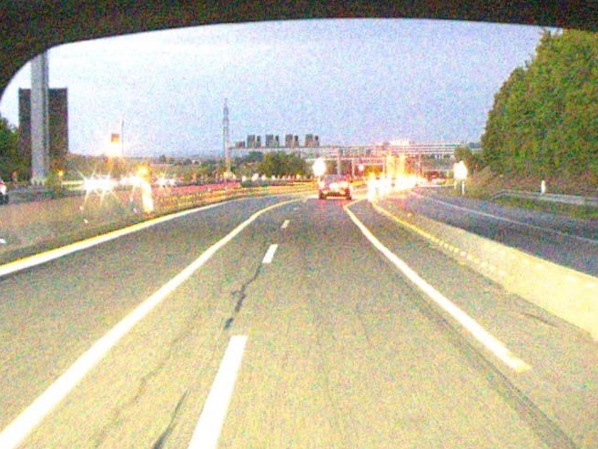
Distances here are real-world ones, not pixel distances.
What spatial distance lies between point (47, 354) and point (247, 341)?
1878 millimetres

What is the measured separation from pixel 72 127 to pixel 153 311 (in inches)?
1588

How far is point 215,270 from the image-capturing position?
22.5 m

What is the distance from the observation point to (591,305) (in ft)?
47.9

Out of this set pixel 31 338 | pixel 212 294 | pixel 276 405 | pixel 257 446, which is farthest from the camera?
pixel 212 294

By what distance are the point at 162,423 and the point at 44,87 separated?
46539mm

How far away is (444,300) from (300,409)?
8139mm

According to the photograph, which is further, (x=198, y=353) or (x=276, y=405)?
(x=198, y=353)

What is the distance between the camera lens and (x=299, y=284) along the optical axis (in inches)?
777

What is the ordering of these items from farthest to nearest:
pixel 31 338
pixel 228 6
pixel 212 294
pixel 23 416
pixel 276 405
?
1. pixel 228 6
2. pixel 212 294
3. pixel 31 338
4. pixel 276 405
5. pixel 23 416

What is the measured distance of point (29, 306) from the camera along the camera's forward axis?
1636 cm

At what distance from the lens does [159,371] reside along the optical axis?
11.2m

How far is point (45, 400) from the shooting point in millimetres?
9784

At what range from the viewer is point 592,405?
975 cm

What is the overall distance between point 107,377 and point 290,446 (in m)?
2.92

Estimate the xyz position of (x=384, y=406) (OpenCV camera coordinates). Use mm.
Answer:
(559, 1126, 9597)

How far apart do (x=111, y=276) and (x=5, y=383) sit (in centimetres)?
1043

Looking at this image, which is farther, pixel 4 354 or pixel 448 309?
pixel 448 309

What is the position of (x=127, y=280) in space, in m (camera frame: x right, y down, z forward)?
(-2.34, 0.72, 20.17)

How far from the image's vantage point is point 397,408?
31.7ft

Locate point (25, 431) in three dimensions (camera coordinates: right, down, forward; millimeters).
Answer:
(-1595, 1147, 8652)

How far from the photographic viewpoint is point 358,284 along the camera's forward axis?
1987 centimetres
